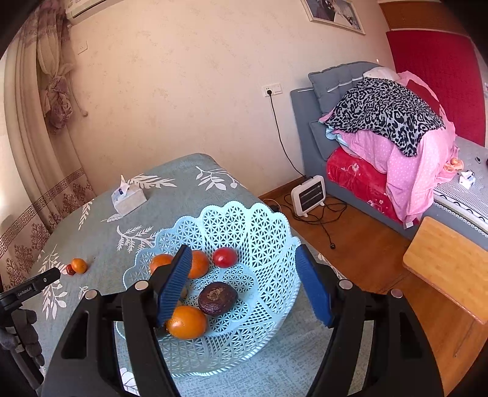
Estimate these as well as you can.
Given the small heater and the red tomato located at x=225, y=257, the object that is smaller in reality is the red tomato.
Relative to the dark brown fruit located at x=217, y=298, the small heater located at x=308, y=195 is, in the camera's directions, 52.6 cm right, 13.2 cm up and 119.2 cm forward.
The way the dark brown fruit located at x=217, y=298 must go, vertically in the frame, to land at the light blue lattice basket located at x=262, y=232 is up.
